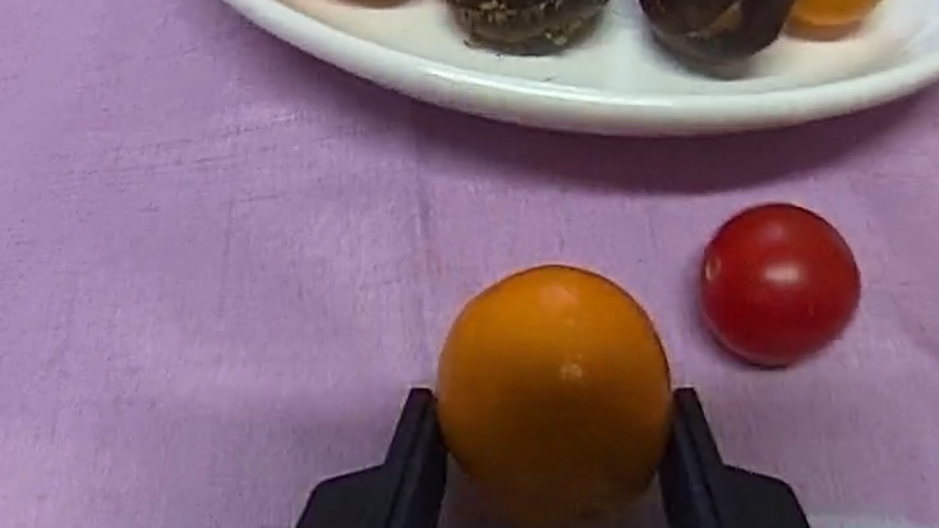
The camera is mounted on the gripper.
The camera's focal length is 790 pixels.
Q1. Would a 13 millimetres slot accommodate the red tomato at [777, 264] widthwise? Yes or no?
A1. No.

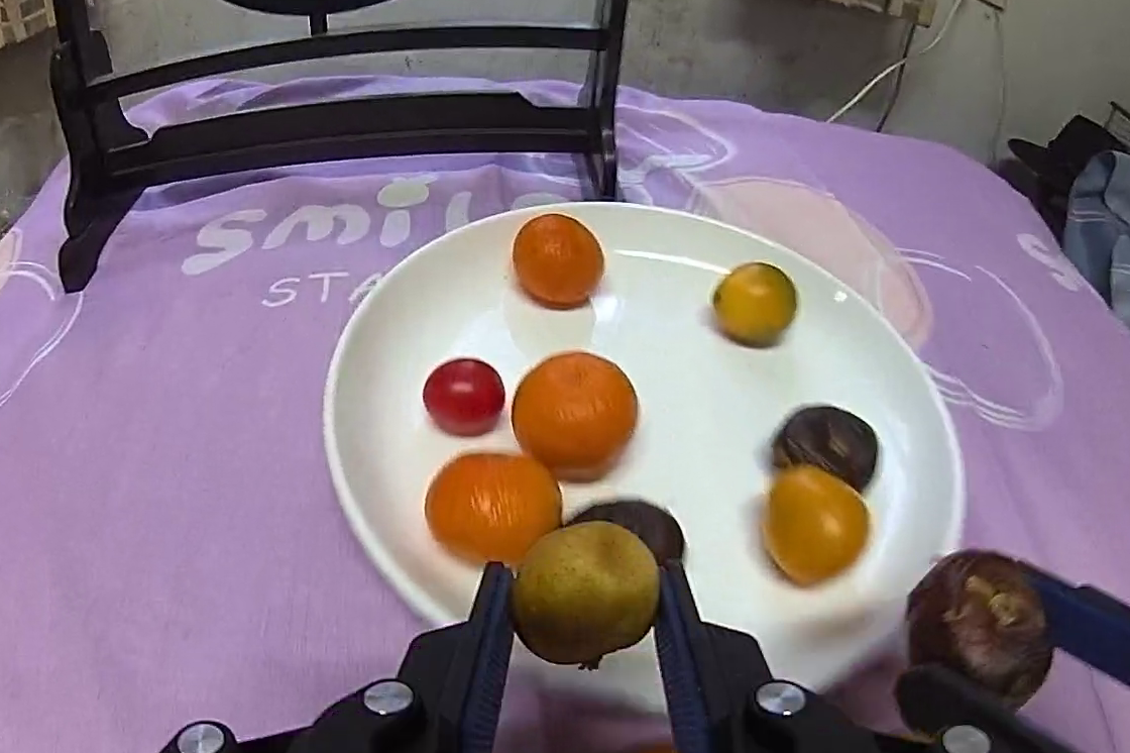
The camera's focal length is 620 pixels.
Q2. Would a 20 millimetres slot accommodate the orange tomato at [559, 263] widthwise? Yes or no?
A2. No.

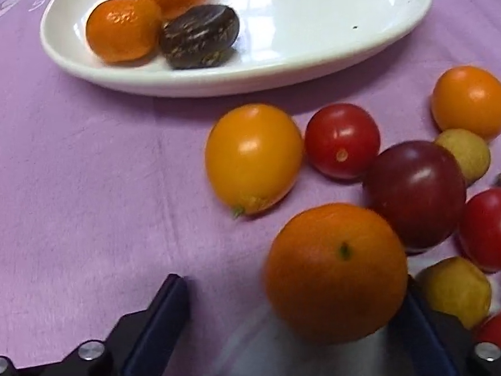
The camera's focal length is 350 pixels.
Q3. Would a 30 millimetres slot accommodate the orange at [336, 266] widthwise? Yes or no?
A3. No.

